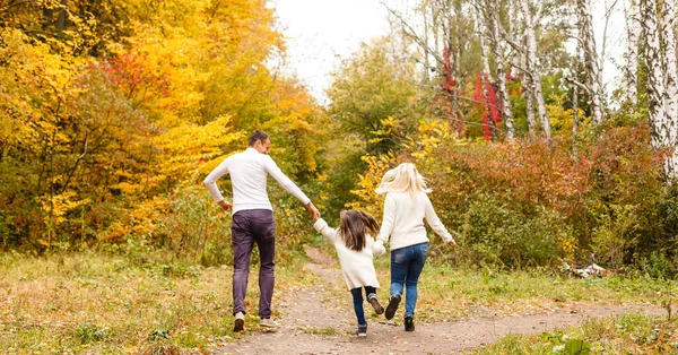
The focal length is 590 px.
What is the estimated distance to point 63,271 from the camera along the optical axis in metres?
9.68

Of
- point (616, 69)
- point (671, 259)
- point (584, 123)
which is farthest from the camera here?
point (616, 69)

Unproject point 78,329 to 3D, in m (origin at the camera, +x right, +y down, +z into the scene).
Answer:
(-2.34, 1.37, 5.34)

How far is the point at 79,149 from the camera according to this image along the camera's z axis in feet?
49.9

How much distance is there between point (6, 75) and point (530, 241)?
11519 millimetres

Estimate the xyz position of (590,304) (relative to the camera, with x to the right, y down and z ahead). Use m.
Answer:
(3.85, 1.94, 9.09)

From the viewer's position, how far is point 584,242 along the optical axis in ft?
44.6

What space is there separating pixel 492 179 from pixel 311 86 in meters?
15.9

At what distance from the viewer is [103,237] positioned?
13.7 metres

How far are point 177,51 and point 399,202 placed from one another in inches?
421

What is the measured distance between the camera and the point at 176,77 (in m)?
15.6

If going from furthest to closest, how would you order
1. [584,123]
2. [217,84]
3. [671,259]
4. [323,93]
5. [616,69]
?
[323,93] → [616,69] → [217,84] → [584,123] → [671,259]

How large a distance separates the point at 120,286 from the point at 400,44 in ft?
110

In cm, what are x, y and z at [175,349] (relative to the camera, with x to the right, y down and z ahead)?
(-133, 141, 484)

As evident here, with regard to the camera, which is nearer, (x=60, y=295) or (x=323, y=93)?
(x=60, y=295)

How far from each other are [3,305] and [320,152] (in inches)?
909

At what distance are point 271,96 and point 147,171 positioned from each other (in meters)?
7.80

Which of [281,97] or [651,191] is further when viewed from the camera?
[281,97]

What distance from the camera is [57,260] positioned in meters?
11.5

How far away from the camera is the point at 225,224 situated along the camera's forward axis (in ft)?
42.5

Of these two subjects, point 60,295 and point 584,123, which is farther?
point 584,123

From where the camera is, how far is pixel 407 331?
262 inches

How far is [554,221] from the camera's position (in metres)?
13.1
